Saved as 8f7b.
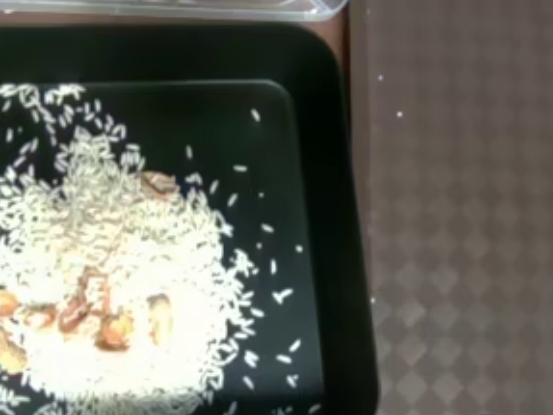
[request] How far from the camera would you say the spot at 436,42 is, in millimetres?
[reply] 352
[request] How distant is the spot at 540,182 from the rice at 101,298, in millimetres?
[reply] 233
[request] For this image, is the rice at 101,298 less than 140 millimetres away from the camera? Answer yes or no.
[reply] no
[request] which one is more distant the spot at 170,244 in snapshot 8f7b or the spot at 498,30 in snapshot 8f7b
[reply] spot at 498,30 in snapshot 8f7b
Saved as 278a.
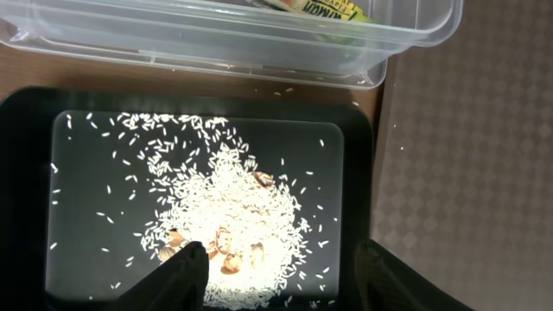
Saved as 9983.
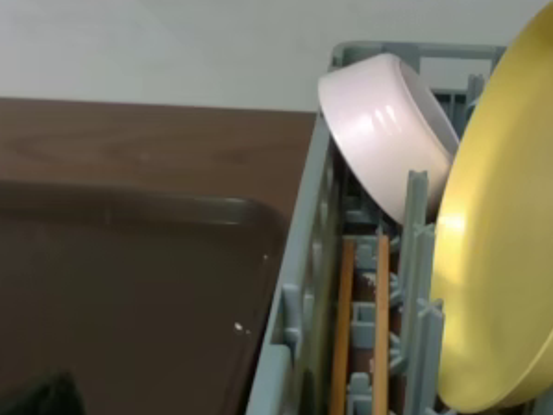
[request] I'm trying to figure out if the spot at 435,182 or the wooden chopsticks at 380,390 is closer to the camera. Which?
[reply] wooden chopsticks at 380,390
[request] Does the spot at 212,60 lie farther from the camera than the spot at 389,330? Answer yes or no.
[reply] yes
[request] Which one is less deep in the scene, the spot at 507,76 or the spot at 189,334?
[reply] spot at 507,76
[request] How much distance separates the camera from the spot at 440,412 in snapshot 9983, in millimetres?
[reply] 278
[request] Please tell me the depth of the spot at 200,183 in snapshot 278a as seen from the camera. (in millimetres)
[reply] 241
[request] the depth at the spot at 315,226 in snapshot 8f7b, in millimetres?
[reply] 310
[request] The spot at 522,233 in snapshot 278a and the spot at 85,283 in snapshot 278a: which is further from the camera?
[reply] spot at 522,233 in snapshot 278a
